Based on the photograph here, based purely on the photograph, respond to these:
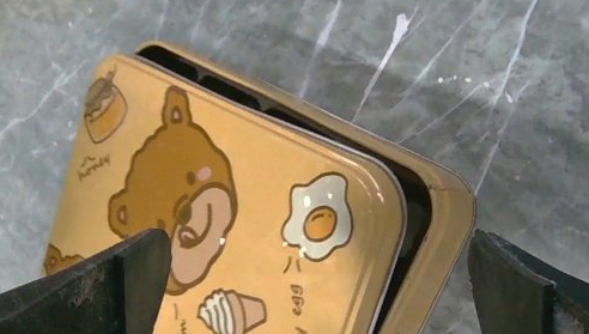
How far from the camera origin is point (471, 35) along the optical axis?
0.237m

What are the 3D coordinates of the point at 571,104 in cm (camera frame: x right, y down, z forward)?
(11.8, -2.6, 21.1)

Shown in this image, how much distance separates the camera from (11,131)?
0.431 meters

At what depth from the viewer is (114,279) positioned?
0.120 metres

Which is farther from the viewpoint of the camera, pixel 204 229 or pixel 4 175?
pixel 4 175

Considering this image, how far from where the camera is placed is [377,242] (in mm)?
171

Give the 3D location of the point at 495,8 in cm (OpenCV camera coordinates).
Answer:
(9.2, -7.2, 23.2)

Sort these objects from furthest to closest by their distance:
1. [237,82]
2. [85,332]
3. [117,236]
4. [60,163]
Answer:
[60,163] → [117,236] → [237,82] → [85,332]

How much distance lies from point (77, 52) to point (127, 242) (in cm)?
30.0

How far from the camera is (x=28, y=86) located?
42.2cm

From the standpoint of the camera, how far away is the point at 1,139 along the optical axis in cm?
43.7

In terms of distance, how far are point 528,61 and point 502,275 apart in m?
0.140

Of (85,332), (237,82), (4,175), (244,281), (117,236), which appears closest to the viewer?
(85,332)

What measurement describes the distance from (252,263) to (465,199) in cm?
9.3

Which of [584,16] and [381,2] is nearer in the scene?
[584,16]

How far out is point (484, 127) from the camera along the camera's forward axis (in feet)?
0.755

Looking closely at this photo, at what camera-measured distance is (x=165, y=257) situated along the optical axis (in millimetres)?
159

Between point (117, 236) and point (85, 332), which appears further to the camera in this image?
point (117, 236)

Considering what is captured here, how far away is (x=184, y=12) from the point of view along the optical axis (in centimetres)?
33.8

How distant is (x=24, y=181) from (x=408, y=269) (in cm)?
33.9

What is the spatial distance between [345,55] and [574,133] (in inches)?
4.68

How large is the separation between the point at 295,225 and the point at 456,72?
111 mm

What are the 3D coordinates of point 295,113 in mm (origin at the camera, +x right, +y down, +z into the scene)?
(1, -22, 217)
